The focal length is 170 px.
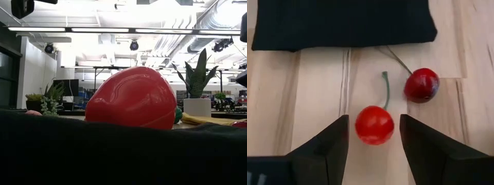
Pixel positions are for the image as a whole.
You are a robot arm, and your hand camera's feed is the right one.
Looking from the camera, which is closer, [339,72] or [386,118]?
[386,118]

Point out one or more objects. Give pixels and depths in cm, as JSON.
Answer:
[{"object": "bright cherry", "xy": [374, 124], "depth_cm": 10.2}]

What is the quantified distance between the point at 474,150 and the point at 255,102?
15.2 centimetres

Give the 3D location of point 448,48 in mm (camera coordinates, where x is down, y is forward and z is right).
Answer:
(-34, 132, 60)

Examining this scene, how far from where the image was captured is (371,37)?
0.118 m

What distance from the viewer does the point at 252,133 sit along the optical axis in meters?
0.129

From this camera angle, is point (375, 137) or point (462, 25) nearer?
point (375, 137)

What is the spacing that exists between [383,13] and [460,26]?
0.203ft

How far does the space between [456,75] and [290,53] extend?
5.30 inches

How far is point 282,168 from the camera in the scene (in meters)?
0.035

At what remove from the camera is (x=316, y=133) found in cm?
12.6

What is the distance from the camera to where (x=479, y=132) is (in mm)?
118

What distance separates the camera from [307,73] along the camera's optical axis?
13.5 centimetres

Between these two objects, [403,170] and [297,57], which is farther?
[297,57]

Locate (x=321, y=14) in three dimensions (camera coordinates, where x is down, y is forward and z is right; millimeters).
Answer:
(-61, 129, -38)

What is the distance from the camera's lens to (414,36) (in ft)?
0.392

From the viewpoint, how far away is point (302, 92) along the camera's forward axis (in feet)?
0.435

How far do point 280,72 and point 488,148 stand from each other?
16.6 cm
